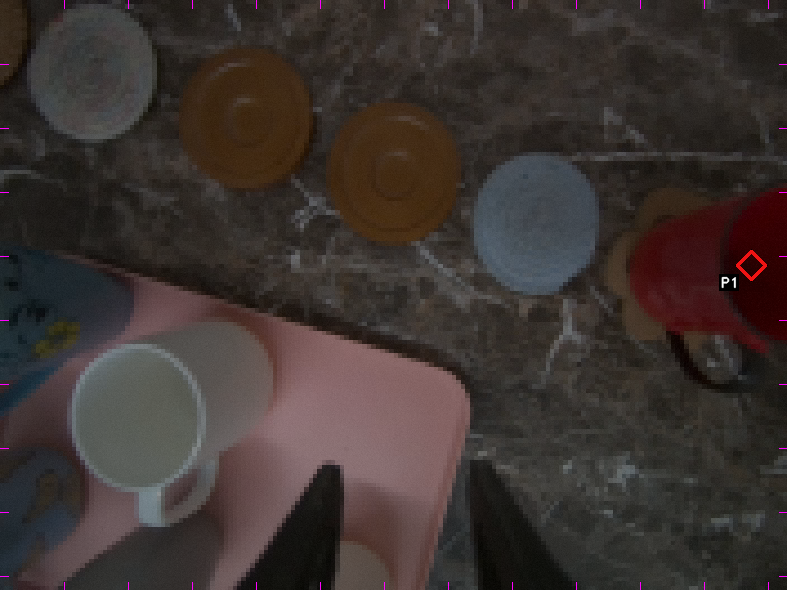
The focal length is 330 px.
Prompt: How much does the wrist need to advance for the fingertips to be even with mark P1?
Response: ~6.4 in

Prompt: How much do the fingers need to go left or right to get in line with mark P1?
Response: right 10.2 in

